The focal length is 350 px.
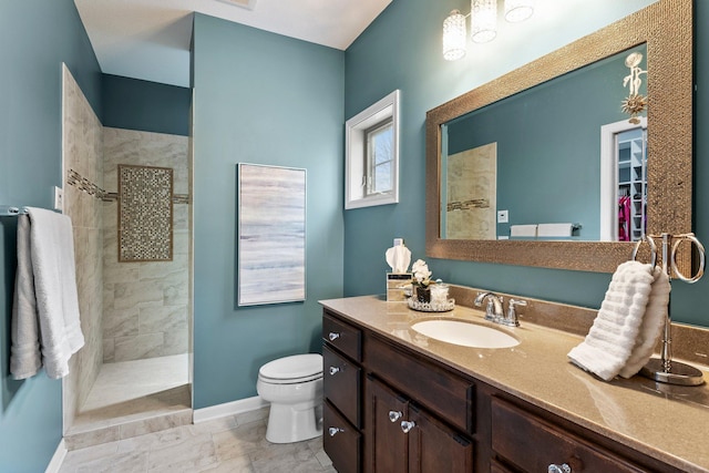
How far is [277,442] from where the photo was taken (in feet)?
6.84

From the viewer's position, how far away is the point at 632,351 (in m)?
0.81

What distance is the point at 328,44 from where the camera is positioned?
2.72 metres

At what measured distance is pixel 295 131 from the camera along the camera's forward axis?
2.63 meters

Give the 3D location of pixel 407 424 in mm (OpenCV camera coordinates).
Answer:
(178, 638, 1173)

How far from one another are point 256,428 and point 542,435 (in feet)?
6.64

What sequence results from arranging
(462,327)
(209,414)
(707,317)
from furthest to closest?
(209,414) → (462,327) → (707,317)

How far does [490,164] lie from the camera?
5.18 ft

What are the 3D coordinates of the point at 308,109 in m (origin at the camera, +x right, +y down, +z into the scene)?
(-0.36, -0.99, 2.68)

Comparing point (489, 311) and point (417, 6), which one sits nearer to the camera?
point (489, 311)

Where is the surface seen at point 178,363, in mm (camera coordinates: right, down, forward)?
(-1668, 1210, 3287)

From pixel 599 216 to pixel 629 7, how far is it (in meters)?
0.66

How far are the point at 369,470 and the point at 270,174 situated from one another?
1.91 metres

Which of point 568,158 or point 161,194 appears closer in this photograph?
point 568,158

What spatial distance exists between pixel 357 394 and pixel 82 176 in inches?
94.9

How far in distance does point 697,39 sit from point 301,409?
2.35 m

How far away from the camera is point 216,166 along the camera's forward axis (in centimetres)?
238

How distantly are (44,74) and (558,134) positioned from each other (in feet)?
7.48

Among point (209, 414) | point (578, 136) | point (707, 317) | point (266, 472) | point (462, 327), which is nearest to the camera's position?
point (707, 317)

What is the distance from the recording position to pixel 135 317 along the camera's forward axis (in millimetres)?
3371

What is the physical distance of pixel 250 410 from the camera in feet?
8.07

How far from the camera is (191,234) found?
2395mm
